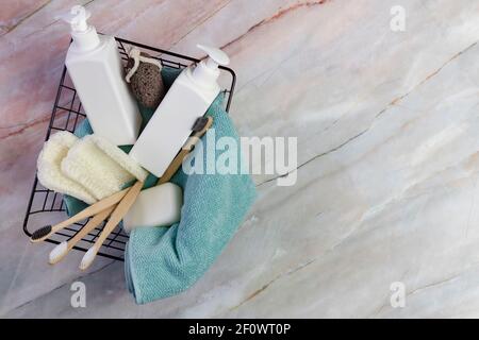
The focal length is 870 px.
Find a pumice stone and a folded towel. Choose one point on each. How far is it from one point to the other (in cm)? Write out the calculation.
Pumice stone: pixel (145, 80), depth: about 117.3 cm
Folded towel: pixel (196, 225), depth: about 115.8 cm
Gap across the image: about 20.7 cm
Depth gap = 117.3 - 115.8 = 1.5 cm
Straight-line distance = sqrt(gap across the image^2 + depth gap^2) = sqrt(20.7^2 + 1.5^2) = 20.8 cm
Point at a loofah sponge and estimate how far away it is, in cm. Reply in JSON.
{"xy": [54, 170], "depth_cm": 114.0}
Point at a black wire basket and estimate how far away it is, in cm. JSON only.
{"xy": [68, 121], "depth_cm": 137.4}
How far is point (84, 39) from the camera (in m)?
1.134
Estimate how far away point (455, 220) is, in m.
1.427
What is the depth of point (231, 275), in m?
1.404
